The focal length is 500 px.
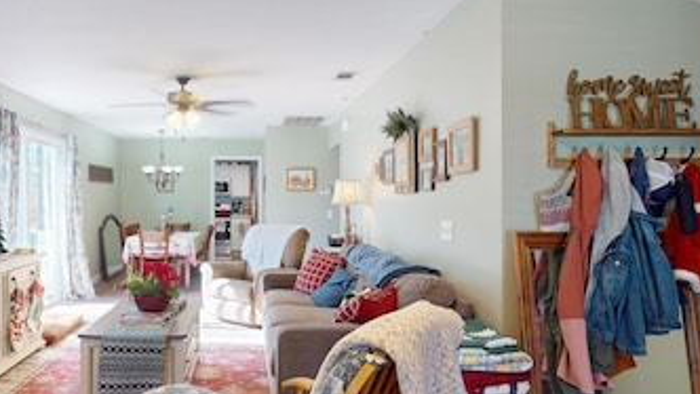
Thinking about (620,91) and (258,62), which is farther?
(258,62)

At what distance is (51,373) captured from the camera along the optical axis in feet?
10.7

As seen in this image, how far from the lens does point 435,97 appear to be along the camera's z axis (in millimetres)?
3506

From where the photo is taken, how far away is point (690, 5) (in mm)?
2928

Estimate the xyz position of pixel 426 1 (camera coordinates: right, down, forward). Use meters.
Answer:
(0.38, -1.09, 2.95)

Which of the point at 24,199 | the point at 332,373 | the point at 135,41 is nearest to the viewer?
the point at 332,373

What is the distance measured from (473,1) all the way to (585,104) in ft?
2.66

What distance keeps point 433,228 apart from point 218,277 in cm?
257

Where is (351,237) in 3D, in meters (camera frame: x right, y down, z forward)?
(-0.07, 0.47, 5.92)

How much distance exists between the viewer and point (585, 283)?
8.63ft

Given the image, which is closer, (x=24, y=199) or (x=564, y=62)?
(x=564, y=62)

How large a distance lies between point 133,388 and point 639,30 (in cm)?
328

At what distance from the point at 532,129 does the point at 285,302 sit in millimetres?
2161

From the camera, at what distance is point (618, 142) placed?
2840 mm

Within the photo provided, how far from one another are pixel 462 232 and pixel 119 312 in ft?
7.26

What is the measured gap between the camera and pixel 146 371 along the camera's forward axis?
8.57ft

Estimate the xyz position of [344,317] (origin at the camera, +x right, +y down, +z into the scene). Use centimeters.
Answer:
(-7, 72, 301)

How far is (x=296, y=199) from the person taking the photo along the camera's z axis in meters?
7.43

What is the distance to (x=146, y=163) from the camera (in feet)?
28.1

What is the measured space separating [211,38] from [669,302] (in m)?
2.90

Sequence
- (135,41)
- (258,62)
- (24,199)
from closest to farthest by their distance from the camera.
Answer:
(135,41), (258,62), (24,199)

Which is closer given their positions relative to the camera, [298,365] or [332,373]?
[332,373]

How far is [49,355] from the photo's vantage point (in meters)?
3.65
